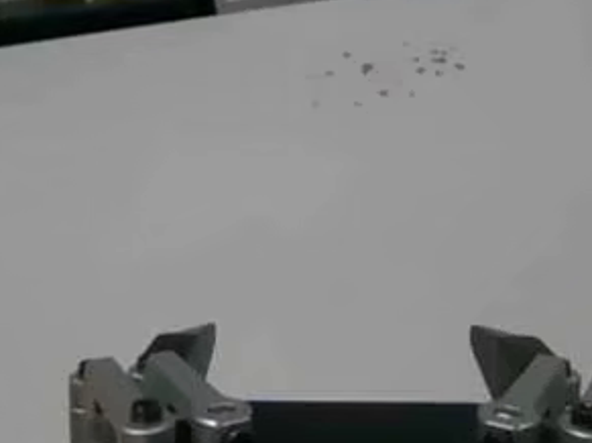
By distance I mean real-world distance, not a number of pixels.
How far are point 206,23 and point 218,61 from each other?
8.9 cm

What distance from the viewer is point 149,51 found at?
59.7 centimetres

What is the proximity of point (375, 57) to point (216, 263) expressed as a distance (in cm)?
24.0

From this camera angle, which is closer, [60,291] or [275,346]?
[275,346]

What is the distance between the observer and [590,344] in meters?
0.281

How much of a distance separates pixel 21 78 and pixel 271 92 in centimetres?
25.1

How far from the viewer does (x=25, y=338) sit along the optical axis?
344 mm

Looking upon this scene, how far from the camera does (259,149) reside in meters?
0.442

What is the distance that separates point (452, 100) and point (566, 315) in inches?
7.84

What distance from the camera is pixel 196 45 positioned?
23.30 inches

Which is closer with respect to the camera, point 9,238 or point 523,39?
point 9,238

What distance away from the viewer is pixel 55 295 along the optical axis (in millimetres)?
364

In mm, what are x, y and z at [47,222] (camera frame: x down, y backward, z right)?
(0, -419, -154)

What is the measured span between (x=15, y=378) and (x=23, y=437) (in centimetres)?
3.7

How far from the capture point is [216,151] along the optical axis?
1.473ft

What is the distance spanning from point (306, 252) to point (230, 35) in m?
0.309

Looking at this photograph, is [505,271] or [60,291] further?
[60,291]

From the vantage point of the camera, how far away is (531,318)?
0.978ft

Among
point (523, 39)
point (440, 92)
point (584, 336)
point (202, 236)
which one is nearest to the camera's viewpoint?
point (584, 336)

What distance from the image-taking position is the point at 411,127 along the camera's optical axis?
434 mm

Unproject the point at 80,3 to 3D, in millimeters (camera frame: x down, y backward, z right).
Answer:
(-579, -1742, -570)

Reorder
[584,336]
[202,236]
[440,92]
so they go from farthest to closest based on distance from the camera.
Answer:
[440,92] → [202,236] → [584,336]

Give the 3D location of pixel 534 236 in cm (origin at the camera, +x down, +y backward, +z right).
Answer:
(0.8, -33.6, 12.1)
